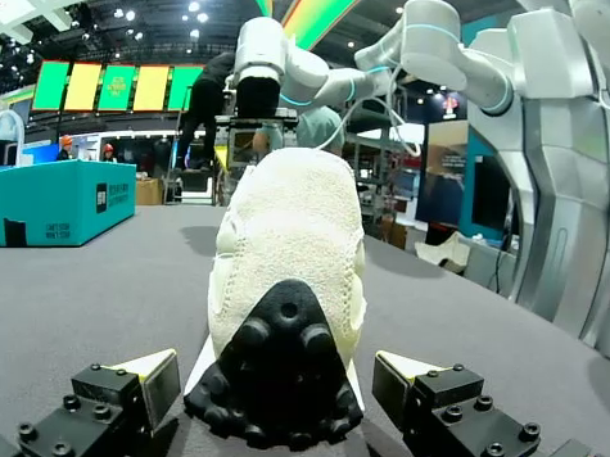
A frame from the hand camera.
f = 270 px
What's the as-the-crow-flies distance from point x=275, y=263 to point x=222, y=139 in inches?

As the crow flies, point x=275, y=263 to point x=222, y=139 is 14.6 inches.

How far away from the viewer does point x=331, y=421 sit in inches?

Point x=331, y=421 is at a depth of 3.7 inches.

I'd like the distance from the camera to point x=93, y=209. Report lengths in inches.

Point x=93, y=209 has a depth from the camera of 14.6 inches.

